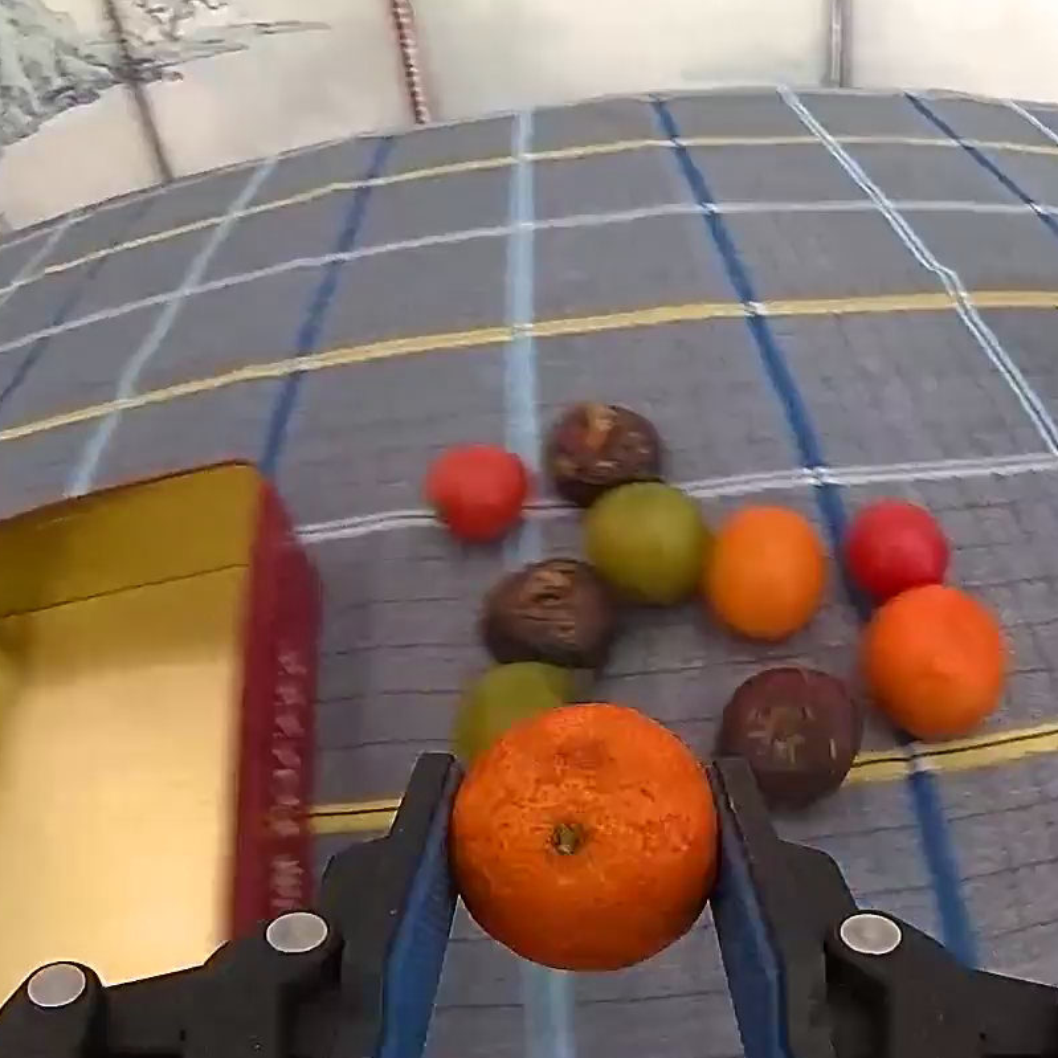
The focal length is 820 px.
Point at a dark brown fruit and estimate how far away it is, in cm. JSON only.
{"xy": [791, 723], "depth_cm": 19.1}
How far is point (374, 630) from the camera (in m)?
0.252
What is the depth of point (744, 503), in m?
0.271
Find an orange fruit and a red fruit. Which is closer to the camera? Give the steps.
Orange fruit: at (585, 813), depth ≈ 9.3 cm
Red fruit: at (894, 538), depth ≈ 22.3 cm
Depths: 9.3 < 22.3
Closer to the camera: orange fruit
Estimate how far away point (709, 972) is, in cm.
17.5
